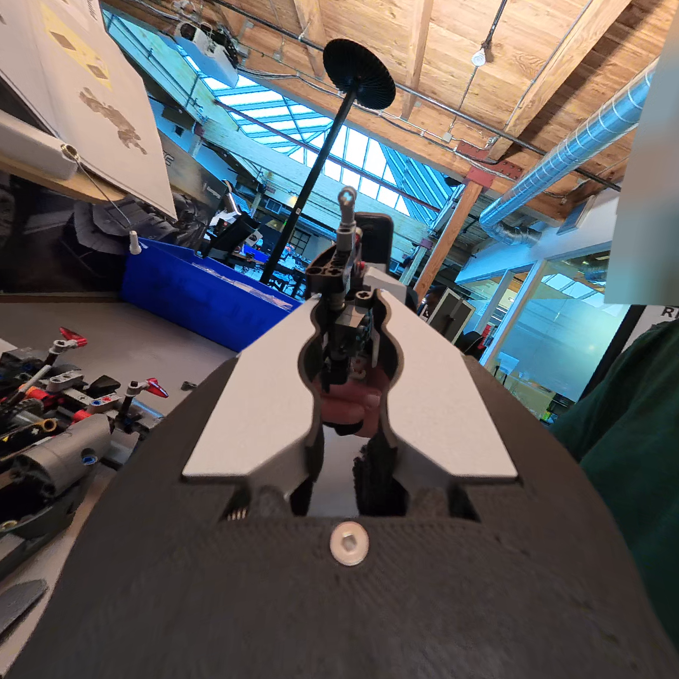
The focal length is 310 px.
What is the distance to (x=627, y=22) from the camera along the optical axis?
202.2 cm

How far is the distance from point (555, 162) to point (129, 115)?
322.0 centimetres

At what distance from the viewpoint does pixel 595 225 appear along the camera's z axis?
3.19 meters

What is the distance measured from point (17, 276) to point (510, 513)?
0.52 metres

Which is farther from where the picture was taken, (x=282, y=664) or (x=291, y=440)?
(x=291, y=440)

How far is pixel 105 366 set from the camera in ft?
1.07

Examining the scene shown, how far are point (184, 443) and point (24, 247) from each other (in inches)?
17.63

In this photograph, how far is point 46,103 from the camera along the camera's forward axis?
22.9 cm

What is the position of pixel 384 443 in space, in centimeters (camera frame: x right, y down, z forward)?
(1.1, 2.4, 7.3)

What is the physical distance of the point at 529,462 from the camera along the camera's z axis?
65 millimetres

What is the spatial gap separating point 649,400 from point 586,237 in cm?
404.1

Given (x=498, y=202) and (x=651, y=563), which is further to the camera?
(x=498, y=202)

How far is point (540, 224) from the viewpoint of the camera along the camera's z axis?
4494mm

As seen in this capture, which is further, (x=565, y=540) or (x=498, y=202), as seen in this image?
(x=498, y=202)

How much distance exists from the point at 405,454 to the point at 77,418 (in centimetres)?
24.2

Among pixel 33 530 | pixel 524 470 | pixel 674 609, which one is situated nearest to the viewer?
pixel 524 470

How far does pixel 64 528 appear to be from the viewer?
0.18 meters

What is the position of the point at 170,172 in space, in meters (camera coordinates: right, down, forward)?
(-0.272, -0.273, 0.507)

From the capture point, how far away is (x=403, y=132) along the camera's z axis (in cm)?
401.8

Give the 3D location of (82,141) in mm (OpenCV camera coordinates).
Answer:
(-210, -165, 259)

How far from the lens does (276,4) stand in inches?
137.45

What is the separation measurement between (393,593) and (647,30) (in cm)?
365.3

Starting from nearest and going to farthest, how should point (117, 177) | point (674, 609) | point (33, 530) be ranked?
1. point (33, 530)
2. point (674, 609)
3. point (117, 177)
